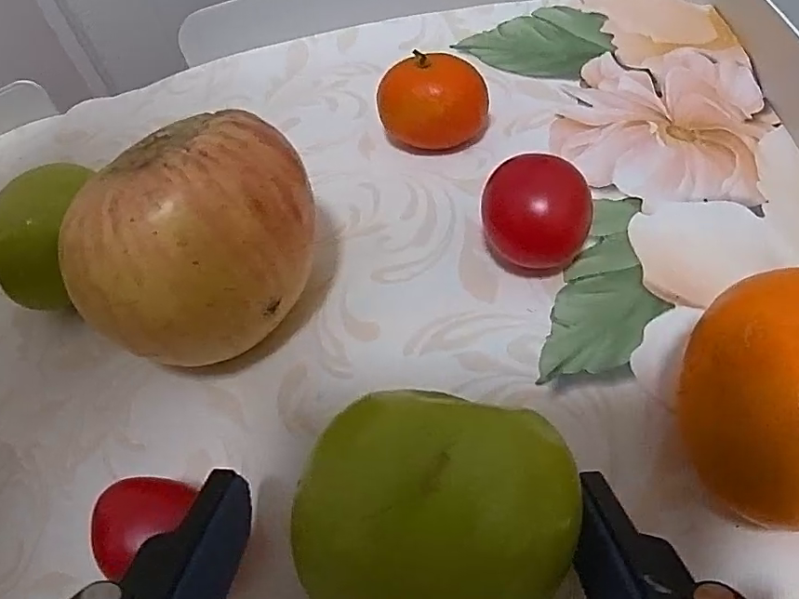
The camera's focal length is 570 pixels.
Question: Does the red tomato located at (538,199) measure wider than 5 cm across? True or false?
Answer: false

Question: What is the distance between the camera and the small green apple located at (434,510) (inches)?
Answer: 3.1 in

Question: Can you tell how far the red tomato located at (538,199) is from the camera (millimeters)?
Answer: 142 mm

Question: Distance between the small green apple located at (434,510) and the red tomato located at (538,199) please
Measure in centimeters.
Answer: 9.2 cm

